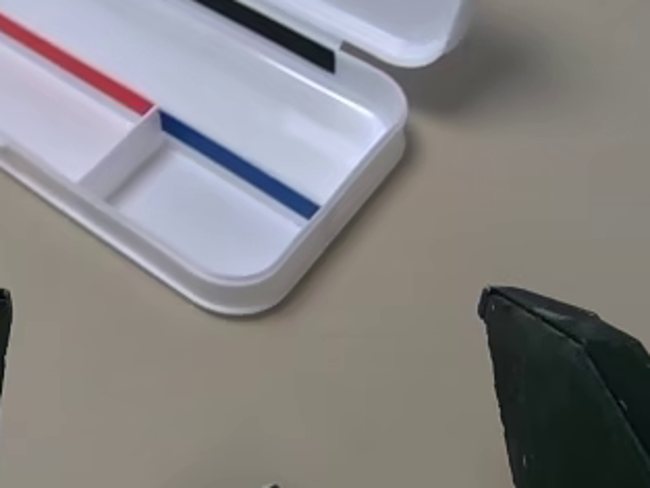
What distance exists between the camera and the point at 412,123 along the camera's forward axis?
0.829 feet

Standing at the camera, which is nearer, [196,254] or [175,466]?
[175,466]

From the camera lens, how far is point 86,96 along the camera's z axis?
0.820 ft

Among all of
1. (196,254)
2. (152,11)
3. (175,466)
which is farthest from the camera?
(152,11)

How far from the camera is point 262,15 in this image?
10.16 inches

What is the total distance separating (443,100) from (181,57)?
0.270ft

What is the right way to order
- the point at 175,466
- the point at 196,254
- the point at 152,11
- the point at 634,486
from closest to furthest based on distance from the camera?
1. the point at 634,486
2. the point at 175,466
3. the point at 196,254
4. the point at 152,11

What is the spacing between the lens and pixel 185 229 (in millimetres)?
230

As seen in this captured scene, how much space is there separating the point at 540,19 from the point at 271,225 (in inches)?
4.35

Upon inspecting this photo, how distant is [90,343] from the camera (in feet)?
0.687

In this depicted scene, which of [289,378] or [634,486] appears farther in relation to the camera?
[289,378]

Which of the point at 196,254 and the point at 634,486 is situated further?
the point at 196,254

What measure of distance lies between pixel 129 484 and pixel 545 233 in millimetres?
127

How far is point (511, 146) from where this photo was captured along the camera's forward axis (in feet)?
0.807

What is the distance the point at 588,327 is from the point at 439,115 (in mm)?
157

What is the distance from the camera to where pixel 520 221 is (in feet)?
0.762

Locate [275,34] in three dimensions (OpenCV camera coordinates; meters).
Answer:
(-0.016, -0.065, 0.258)

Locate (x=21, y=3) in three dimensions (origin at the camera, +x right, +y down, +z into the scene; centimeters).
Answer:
(-10.4, -8.3, 27.1)

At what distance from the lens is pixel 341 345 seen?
212 mm

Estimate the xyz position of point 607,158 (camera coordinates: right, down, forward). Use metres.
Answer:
(0.077, -0.023, 0.244)

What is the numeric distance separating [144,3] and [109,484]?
0.163m

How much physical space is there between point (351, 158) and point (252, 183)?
0.098ft

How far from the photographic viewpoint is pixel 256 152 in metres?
0.243
